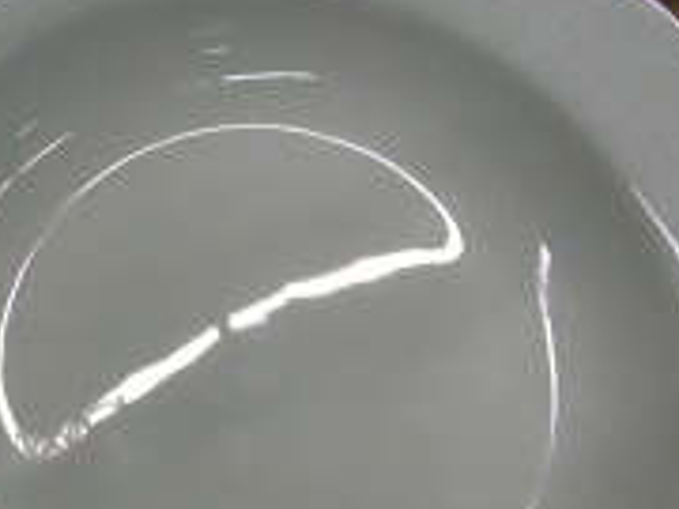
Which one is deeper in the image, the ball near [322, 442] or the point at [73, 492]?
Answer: I'd need a view that shows the ball, and this one doesn't.
Find a plate and give the pixel.
Answer: [250, 209]
depth from camera for the point at [639, 458]
(Unit: millimetres) No need to be exact.
Answer: Roughly 157 mm from the viewpoint.
Estimate the distance from the camera to the point at [32, 118]. (Unit: millimetres) No need to be exact.
Answer: 161 mm.
